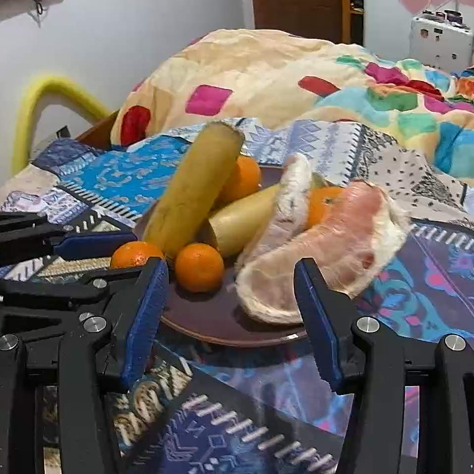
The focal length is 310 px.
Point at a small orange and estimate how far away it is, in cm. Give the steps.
Location: (197, 265)
Edge pixels: (199, 243), (199, 292)
Apparent span = 292 - 243 = 49 px
True span ≈ 3.3 cm
Depth = focal length · true span / apparent span = 310 · 3.3 / 49 = 20.9 cm
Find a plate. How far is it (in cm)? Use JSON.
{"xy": [216, 318], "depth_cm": 18.4}
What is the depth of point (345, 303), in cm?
8.7
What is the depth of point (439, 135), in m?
0.42
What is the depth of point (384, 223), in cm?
16.9
